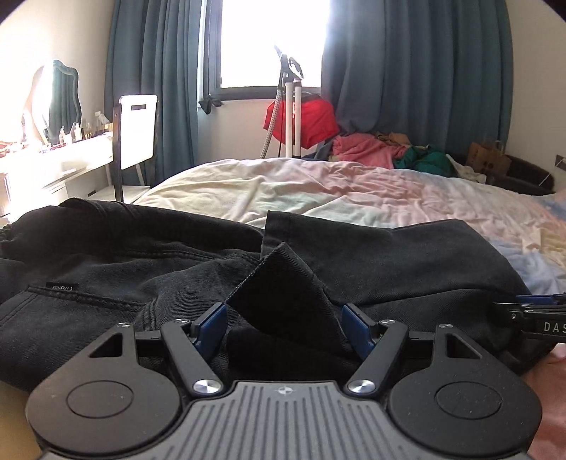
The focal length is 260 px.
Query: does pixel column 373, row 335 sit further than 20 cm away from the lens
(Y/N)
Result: N
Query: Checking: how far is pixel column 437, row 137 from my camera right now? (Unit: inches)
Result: 61.0 in
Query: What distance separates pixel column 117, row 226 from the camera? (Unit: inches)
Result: 9.8 in
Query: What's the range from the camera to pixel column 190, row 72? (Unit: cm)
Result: 142.9 cm
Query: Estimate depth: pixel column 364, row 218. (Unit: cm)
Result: 45.2 cm
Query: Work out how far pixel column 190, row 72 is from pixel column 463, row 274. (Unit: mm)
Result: 1901 mm
